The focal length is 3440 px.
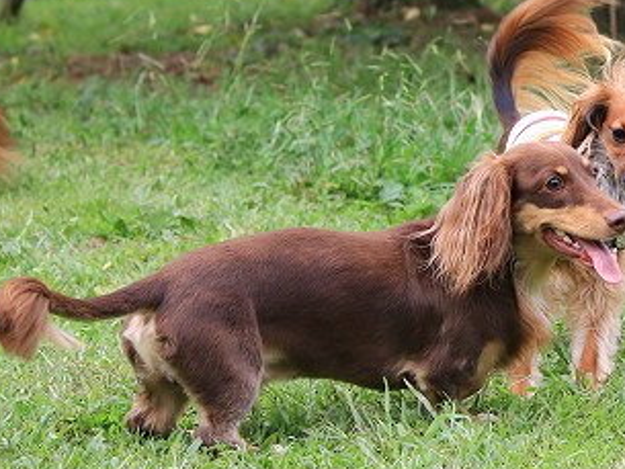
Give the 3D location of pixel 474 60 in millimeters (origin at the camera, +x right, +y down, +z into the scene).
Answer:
(838, -902, 17773)

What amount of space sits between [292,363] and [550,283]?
88cm

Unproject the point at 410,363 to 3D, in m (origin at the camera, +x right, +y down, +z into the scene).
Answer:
(0.26, 0.34, 9.05)

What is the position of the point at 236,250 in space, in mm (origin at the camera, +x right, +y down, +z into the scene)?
(-195, 42, 8847)

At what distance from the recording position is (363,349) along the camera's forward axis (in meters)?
8.92

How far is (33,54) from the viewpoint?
20.3 metres

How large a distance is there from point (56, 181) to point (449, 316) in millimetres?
5787

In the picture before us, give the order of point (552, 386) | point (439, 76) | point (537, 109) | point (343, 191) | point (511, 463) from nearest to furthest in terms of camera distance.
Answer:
point (511, 463), point (552, 386), point (537, 109), point (343, 191), point (439, 76)

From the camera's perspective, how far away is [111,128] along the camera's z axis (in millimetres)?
16394

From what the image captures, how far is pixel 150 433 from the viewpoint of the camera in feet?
28.8

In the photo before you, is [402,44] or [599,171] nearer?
[599,171]

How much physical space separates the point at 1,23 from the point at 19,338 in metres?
13.8

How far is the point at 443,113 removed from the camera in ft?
48.5

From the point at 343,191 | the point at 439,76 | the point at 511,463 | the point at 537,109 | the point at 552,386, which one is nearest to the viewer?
the point at 511,463

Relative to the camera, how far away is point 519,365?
9.32 meters

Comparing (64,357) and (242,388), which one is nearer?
(242,388)

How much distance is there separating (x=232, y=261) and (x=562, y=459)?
3.61ft

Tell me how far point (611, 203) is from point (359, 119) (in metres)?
6.09

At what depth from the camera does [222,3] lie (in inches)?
919

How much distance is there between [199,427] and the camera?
28.1ft

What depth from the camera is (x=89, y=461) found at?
8.32 metres

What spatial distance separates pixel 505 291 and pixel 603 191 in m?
0.41

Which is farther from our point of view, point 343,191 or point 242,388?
point 343,191
